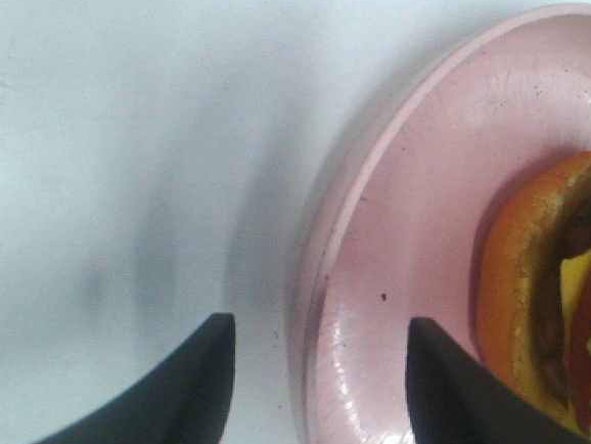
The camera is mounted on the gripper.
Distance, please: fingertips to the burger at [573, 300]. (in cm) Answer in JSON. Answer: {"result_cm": 8.6}
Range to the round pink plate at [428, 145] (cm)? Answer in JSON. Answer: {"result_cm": 16.5}
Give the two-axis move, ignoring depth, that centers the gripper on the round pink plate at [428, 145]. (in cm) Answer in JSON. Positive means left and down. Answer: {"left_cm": -3.4, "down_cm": -3.5}
